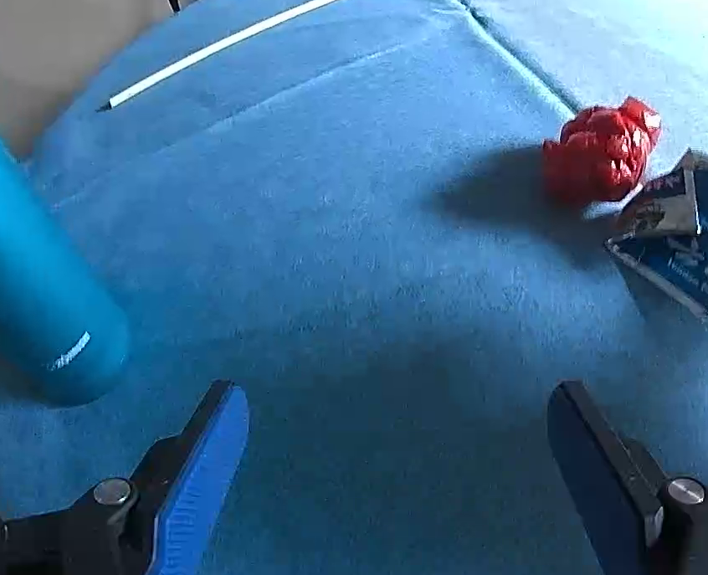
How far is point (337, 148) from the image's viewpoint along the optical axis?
1.053 feet

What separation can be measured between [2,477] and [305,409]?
17.1cm

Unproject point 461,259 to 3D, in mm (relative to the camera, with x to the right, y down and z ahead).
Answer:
(55, -14, 260)

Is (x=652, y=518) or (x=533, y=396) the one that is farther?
(x=533, y=396)

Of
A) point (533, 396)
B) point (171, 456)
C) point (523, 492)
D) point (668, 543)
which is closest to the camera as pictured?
point (668, 543)

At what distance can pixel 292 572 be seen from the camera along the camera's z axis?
0.181 metres

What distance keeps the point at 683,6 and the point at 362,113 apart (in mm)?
417

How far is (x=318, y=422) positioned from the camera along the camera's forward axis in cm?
21.9

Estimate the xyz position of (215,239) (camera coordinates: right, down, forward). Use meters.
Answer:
(-0.080, -0.027, 0.288)

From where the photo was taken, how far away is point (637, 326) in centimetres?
22.3

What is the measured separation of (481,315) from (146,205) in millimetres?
221

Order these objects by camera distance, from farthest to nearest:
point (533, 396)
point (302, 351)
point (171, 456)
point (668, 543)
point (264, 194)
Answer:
point (264, 194)
point (302, 351)
point (533, 396)
point (171, 456)
point (668, 543)

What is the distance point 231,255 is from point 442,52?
24.3 centimetres

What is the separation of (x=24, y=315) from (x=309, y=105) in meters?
0.245

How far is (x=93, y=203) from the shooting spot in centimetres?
32.4

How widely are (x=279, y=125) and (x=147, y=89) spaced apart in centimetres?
15.8

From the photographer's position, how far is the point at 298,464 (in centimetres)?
20.8

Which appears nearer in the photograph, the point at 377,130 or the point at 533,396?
the point at 533,396

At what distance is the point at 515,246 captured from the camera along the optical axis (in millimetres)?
260

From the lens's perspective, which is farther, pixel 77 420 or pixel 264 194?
pixel 264 194

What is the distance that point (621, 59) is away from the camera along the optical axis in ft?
1.182

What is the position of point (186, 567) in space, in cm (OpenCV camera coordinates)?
(-3.1, 5.0, 7.8)

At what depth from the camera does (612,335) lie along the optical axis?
22.3 cm
